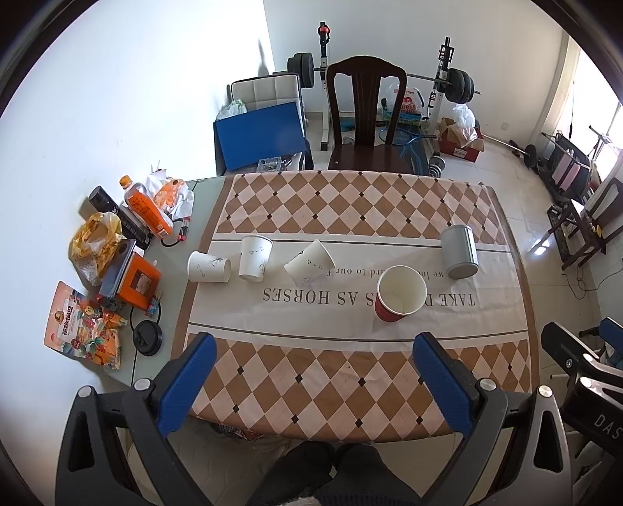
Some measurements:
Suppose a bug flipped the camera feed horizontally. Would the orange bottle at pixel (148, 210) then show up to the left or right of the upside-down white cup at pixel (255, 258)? right
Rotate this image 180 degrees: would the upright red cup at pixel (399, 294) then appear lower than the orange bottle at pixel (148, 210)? no
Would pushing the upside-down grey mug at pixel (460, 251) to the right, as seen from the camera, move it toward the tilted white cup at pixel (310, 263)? no
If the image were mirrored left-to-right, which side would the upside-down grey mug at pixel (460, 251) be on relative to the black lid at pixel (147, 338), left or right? left
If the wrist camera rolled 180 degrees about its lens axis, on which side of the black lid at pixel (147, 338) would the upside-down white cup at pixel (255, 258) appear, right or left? left
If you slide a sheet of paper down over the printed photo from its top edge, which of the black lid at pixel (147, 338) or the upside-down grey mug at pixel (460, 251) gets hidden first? the upside-down grey mug
